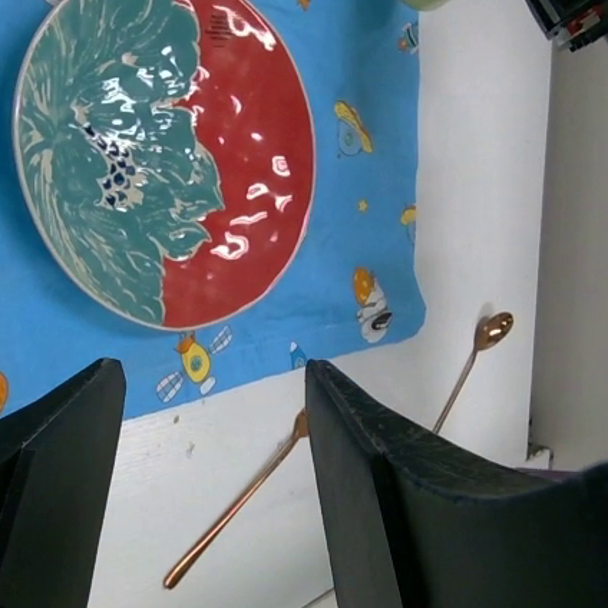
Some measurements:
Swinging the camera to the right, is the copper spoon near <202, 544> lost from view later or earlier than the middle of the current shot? Earlier.
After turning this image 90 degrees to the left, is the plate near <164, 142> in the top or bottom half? Bottom.
